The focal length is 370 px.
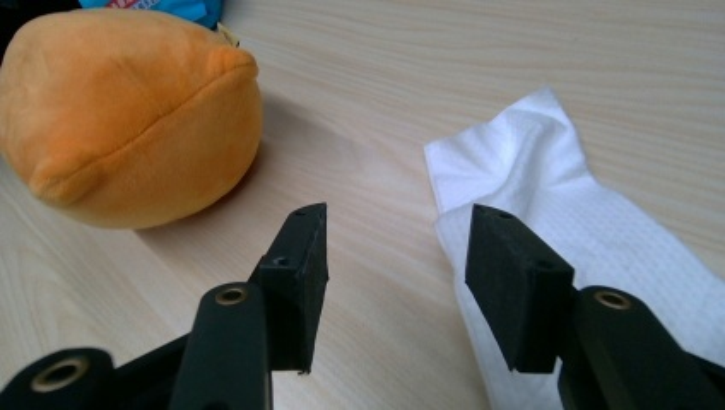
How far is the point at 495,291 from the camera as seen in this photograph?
0.283 ft

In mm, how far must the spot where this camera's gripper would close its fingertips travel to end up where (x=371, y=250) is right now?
73

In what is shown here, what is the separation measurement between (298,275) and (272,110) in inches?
8.79

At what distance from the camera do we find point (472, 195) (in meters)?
0.182

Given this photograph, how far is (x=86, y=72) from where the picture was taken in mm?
155

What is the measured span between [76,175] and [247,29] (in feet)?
0.863

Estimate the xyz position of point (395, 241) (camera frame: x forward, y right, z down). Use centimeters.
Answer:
(18.2, 1.6, 1.8)

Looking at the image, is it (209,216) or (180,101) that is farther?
(209,216)

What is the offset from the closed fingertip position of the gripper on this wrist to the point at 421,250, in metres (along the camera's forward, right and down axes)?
(0.064, 0.019, 0.015)

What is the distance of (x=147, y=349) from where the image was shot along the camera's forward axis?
0.180 m

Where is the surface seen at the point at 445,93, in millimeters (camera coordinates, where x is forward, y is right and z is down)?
(238, 53, -72)

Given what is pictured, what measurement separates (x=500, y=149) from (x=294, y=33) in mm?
231

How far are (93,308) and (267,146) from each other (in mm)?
137

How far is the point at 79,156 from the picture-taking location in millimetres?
151

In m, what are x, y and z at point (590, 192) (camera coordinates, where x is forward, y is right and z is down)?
(0.168, 0.104, -0.006)

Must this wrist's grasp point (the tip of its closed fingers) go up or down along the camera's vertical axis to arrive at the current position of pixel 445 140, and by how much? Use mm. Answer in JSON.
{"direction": "up", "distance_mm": 42}

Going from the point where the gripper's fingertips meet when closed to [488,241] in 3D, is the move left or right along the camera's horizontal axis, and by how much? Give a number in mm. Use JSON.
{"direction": "right", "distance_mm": 22}

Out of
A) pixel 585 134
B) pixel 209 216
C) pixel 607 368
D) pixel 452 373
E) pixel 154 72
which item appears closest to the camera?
pixel 607 368

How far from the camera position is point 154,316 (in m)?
0.190

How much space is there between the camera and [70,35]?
6.33 inches

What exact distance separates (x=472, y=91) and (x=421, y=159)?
0.205 feet

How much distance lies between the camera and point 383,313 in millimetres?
163

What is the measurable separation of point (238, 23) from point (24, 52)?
241mm

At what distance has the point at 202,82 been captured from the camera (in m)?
0.171

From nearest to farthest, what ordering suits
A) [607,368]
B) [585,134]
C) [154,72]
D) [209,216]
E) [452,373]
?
[607,368], [452,373], [154,72], [585,134], [209,216]

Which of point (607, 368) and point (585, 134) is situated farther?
point (585, 134)

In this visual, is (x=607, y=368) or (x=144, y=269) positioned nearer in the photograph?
(x=607, y=368)
